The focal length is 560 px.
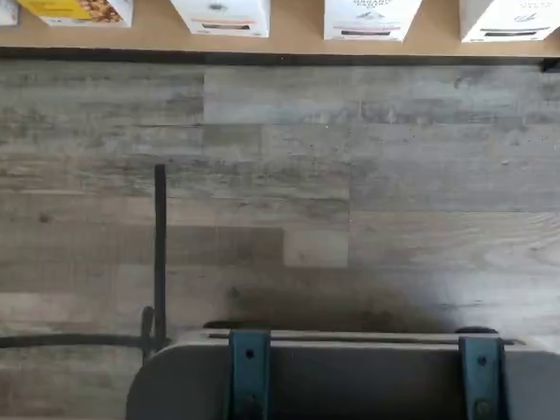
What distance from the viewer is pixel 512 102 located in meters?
0.912

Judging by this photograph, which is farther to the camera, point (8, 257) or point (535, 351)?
point (8, 257)

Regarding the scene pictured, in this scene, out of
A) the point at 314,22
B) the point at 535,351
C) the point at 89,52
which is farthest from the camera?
the point at 89,52

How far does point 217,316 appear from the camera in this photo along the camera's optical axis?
0.934m

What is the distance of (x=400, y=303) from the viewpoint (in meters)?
0.912

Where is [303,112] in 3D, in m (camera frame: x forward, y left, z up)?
(0.936, -0.040, 0.162)

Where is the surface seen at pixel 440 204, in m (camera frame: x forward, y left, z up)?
(0.914, -0.260, 0.008)

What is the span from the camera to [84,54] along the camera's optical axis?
93.9cm

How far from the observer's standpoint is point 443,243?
91.1 cm

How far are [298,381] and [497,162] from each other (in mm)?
522

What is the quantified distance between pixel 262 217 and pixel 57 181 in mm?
355

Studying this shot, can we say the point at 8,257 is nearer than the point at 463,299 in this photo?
No

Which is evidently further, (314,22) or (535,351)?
(314,22)

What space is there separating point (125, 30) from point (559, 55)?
65.8cm

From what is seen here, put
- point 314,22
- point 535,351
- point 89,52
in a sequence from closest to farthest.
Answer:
point 535,351 → point 314,22 → point 89,52

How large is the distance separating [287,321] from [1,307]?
1.604 ft

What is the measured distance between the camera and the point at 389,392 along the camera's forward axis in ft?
1.933

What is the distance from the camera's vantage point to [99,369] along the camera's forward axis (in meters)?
0.947

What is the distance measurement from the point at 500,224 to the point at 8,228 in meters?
0.818

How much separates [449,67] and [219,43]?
37.2cm

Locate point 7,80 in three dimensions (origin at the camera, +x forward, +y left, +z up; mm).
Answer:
(975, 467, 221)

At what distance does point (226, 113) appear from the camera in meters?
0.945

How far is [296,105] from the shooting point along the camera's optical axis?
938mm
